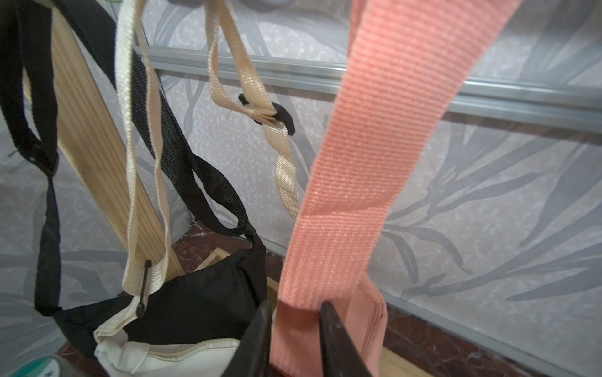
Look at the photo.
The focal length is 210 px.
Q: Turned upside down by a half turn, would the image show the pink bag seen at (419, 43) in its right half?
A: no
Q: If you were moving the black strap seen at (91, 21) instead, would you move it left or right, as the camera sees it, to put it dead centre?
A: right
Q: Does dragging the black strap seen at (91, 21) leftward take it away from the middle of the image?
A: yes
